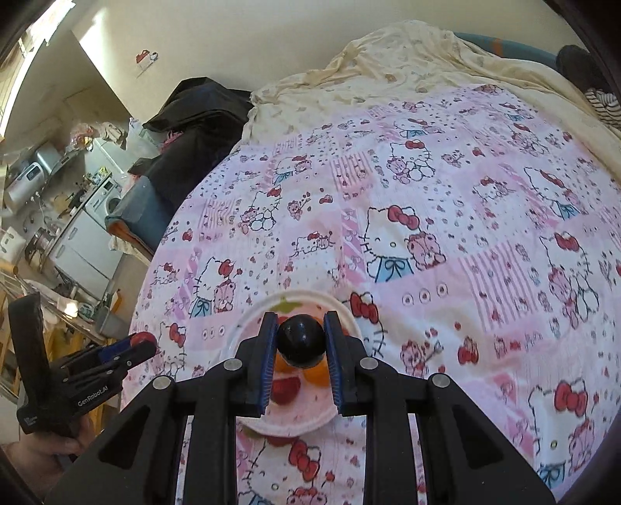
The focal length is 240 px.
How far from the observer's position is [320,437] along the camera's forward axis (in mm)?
215

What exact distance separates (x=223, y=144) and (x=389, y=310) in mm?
1064

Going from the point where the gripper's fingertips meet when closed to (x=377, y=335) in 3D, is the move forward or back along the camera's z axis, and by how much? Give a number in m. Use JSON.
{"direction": "forward", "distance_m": 0.133}

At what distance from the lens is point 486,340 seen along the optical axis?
0.19m

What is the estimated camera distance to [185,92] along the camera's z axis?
952 mm

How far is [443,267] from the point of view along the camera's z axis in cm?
25.9

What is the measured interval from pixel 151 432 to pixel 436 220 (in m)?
0.37

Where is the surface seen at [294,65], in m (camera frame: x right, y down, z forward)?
(-0.040, -1.166, 1.106)

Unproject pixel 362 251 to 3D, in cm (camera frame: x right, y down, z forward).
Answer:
(8.8, -1.0, 33.5)

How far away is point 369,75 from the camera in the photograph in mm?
861

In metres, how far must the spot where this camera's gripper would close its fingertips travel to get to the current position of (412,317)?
0.18

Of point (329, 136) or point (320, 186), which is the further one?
point (329, 136)

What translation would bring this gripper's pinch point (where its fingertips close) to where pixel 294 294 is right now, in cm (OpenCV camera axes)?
(-1.0, 1.4, 20.6)

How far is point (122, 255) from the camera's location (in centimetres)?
220.1

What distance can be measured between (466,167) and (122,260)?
9.805 feet

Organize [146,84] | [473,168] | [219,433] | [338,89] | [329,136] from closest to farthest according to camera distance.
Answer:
[219,433]
[473,168]
[329,136]
[338,89]
[146,84]

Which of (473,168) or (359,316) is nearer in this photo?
(359,316)

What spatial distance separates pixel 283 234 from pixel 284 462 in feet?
1.21

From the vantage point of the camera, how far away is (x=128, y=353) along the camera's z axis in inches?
6.85

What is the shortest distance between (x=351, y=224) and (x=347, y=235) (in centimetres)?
2.6

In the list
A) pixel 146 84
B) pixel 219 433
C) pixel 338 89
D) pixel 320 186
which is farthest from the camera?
pixel 146 84

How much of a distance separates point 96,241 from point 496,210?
296.9cm

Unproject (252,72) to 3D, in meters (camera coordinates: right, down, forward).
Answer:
(-0.298, -1.136, 1.122)

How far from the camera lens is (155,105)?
45.20 inches

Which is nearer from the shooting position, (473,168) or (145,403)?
(145,403)

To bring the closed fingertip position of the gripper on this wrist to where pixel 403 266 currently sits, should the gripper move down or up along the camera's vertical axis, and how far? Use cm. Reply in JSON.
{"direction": "up", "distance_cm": 2.6}

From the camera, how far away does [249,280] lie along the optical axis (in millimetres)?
394
